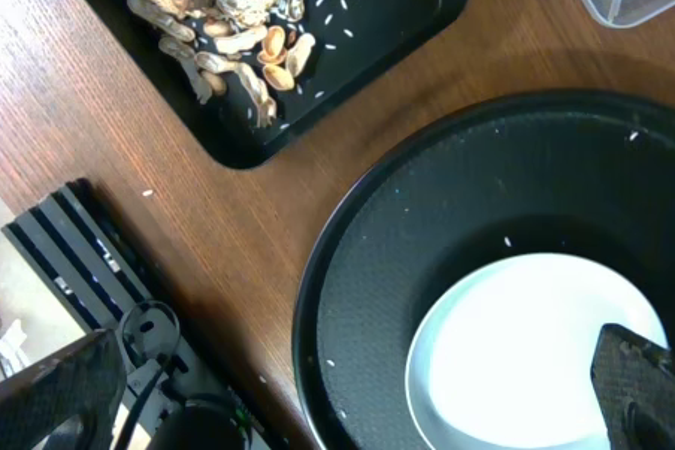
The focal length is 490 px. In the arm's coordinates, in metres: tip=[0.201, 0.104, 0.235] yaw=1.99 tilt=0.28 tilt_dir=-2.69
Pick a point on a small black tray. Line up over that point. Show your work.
Small black tray: pixel (406, 0)
Going straight down, the gripper lands at: (366, 170)
Offset right in the image ≈ 0.025 m
Offset up in the image ≈ 0.113 m
Image right, in the arm's axes = (cos(yaw), sin(yaw)) = (cos(1.99), sin(1.99)) = (-0.407, 0.913)
Image up, in the arm's axes = (-sin(yaw), cos(yaw)) = (-0.913, -0.407)
Move = offset right * image right + offset up * image up = 0.025 * (-0.407, 0.913) + 0.113 * (-0.913, -0.407) = (-0.113, -0.023) m
Target = tip + move = (0.201, 0.104) + (-0.113, -0.023) = (0.088, 0.081) m
Length of the move = sqrt((-0.113)^2 + (-0.023)^2) = 0.115 m
Lined up already (within 0.02 m)? 0.115 >= 0.02, so no
